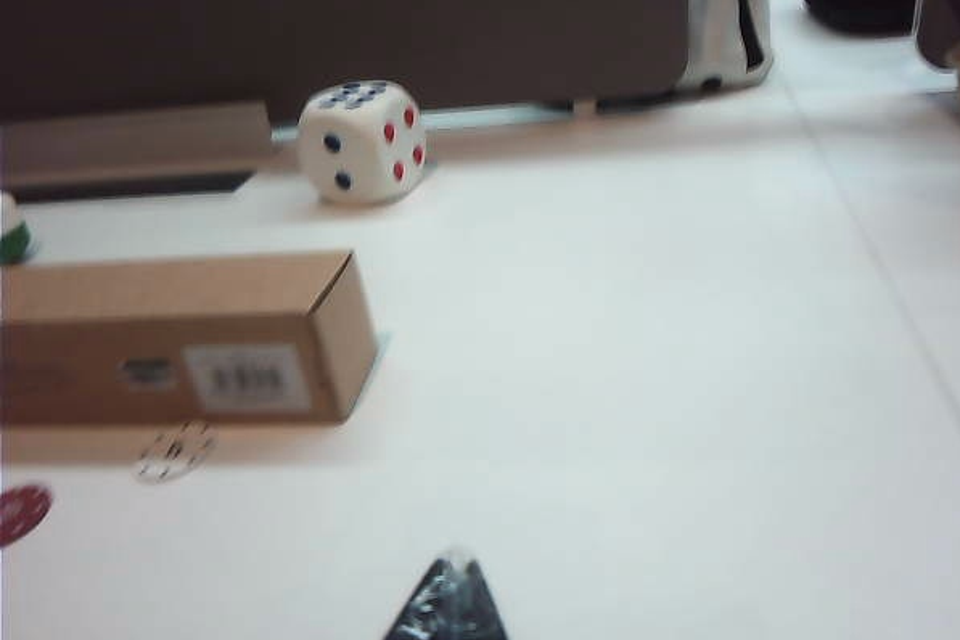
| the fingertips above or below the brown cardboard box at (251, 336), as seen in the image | Below. |
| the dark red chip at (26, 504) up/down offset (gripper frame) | 19.5cm down. |
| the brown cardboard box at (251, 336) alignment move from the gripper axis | 12.8cm left, 12.9cm down. |
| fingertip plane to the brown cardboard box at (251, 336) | 22.3cm. |
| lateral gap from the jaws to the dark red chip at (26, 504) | 23.4cm left. |
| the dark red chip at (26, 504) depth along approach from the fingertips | 17.6cm. |
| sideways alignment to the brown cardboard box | 12.8cm left. |
